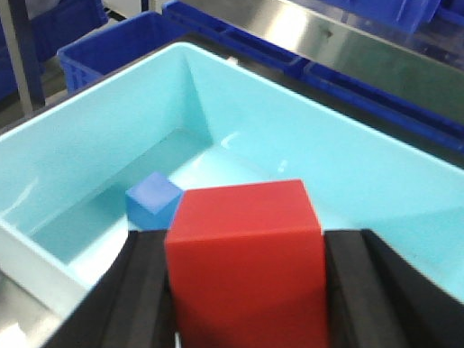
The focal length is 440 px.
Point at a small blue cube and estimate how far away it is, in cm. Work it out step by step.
Position in the image: (154, 199)
Opposite edges: (135, 224), (170, 181)
Span in pixels = √((170 − 135)² + (224 − 181)²) = 55 px
Physical span ≈ 4.5 cm
Distance = focal length × physical span ÷ span in pixels = 440 × 4.5 ÷ 55 = 36.0 cm
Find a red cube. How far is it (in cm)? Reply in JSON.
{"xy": [243, 226], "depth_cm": 9.7}
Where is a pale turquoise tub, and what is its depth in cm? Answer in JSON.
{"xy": [13, 209], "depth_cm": 33.1}
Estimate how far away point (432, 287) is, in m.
0.084
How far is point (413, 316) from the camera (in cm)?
7.4
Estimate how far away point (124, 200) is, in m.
0.397
